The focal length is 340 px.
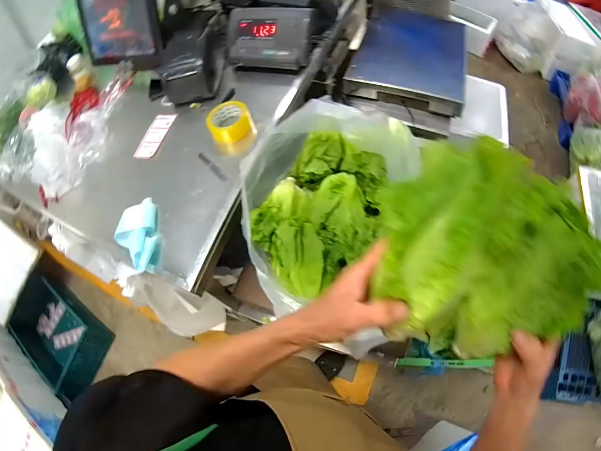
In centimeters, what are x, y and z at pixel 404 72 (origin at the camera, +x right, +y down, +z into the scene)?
(38.8, -58.0, 114.7)

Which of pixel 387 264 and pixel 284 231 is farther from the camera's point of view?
pixel 284 231

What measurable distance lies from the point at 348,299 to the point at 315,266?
0.300 metres

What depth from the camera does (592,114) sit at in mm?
1198

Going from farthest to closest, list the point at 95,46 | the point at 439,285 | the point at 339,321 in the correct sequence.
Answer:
the point at 95,46 > the point at 339,321 > the point at 439,285

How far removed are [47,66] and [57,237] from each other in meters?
0.866

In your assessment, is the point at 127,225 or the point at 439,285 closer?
the point at 439,285

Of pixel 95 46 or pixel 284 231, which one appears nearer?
pixel 284 231

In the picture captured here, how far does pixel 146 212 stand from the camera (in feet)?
2.383

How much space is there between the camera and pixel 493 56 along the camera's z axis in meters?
1.916

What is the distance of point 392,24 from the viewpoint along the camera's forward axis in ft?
4.366

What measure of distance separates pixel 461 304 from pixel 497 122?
1449 mm

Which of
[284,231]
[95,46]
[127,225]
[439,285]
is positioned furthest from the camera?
[95,46]

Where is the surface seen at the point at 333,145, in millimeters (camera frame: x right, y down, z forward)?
(76, -184, 765)

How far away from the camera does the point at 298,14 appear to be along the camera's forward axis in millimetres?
786

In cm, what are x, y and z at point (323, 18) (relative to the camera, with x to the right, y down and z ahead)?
(6.7, -65.1, 91.8)

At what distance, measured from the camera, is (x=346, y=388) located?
1.231 metres

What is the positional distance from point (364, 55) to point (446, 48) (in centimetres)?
38.3

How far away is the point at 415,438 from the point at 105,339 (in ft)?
4.751

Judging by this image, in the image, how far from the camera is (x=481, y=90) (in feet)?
4.754

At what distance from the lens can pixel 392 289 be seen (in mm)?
276

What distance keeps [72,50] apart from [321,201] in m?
1.545

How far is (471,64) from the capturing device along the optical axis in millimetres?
1918
